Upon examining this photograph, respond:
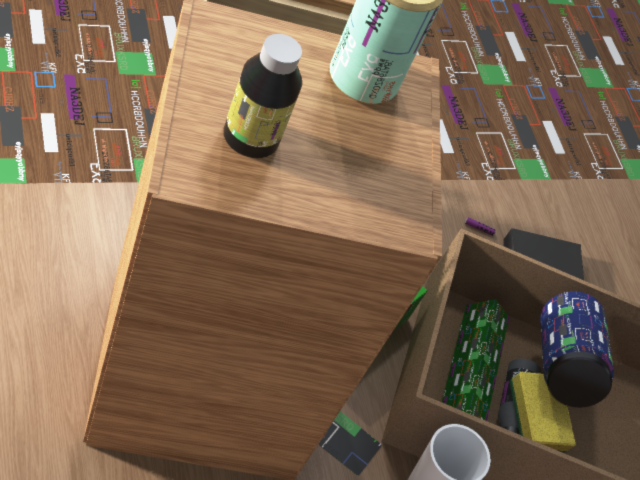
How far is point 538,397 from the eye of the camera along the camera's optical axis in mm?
1336

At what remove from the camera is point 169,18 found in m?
2.729

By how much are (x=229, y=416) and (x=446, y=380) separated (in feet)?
1.181

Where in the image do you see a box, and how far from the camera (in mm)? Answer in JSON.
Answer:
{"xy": [476, 358], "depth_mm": 1365}

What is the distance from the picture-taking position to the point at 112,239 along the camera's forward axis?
138.1cm

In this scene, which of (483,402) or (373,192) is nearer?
(373,192)

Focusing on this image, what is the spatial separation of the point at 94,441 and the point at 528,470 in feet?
1.633

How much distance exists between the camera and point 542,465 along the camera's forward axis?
1.263m

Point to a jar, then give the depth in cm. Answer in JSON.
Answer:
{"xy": [576, 350], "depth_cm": 128.9}

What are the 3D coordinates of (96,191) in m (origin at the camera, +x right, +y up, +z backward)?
(-0.288, 0.062, -1.416)

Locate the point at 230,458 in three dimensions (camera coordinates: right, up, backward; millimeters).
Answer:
(-100, -243, -1223)

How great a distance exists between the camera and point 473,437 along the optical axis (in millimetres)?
1236

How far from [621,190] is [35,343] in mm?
920

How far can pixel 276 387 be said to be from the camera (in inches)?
42.85

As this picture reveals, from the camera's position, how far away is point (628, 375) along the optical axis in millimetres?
1485

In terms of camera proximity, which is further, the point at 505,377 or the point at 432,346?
the point at 505,377

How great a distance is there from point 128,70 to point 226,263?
1.762 m

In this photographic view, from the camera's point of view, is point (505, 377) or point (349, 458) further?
point (505, 377)

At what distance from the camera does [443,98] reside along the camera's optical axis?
2.843 meters
